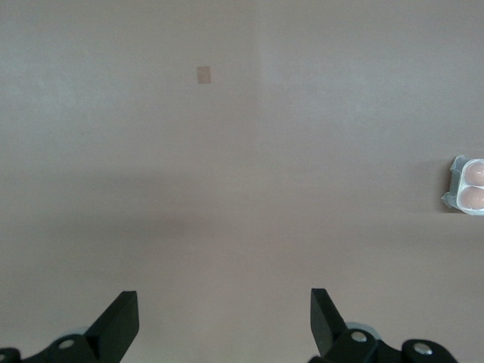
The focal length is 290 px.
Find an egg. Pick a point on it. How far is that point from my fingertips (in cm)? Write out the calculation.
Where the fingertips would meet: at (225, 295), depth ≈ 16.4 cm
Egg: at (473, 194), depth ≈ 52.4 cm
Ahead = object depth - fingertip depth = 52.4 - 16.4 = 36.0 cm
Right of the fingertips ≈ 42.3 cm
Down from the fingertips ≈ -4.4 cm
Total distance = sqrt(ahead^2 + right^2 + down^2) = sqrt(36.0^2 + 42.3^2 + (-4.4)^2) = 55.7 cm
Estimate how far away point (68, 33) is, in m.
0.510
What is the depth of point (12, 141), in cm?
54.4
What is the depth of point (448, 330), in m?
0.626
